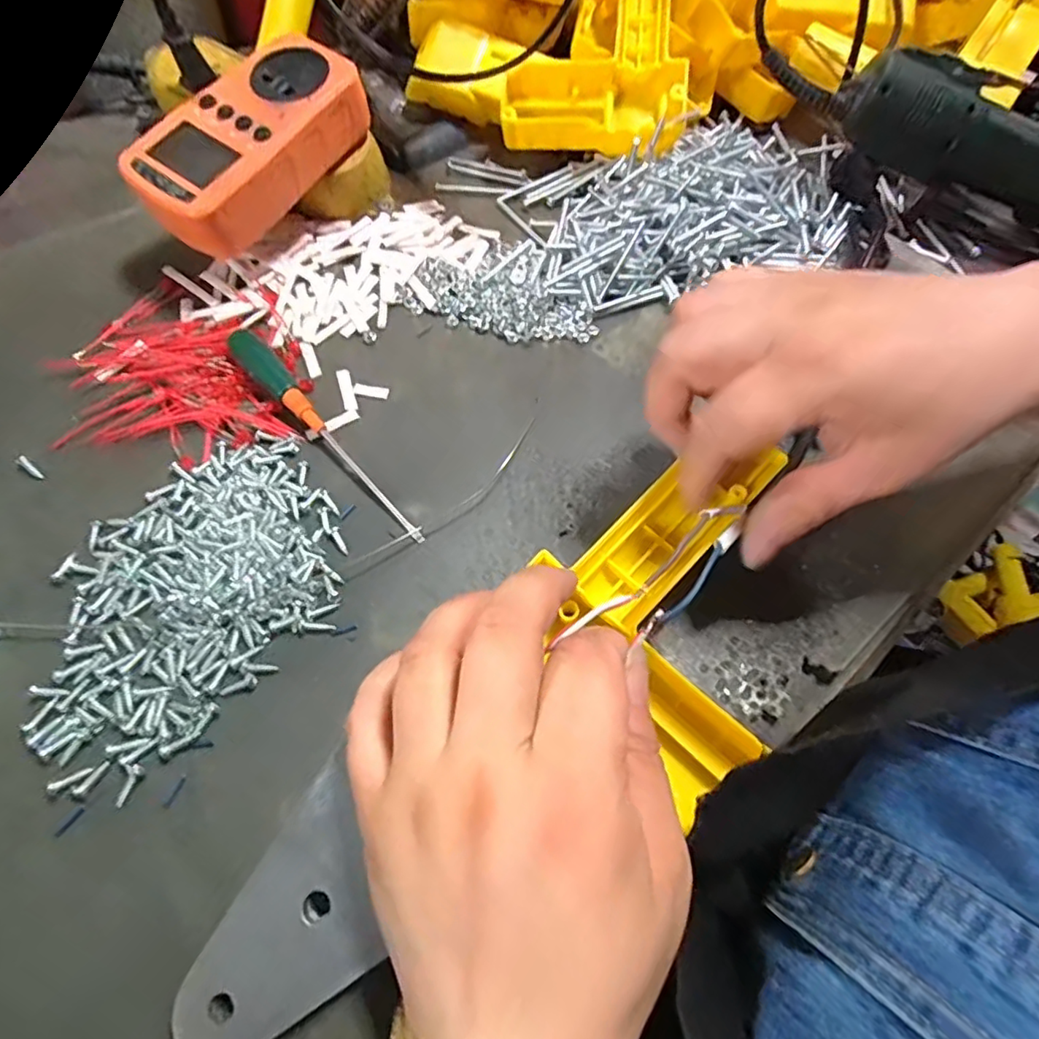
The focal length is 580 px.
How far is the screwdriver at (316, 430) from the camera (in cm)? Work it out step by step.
Opposite edges: (228, 340), (424, 538)
Real span across the view ≈ 13.5 cm
Span in pixels = √((424 - 228)² + (538 - 340)²) = 279 px
Distance = focal length · real span / span in pixels = 580 · 13.5 / 279 = 28.1 cm
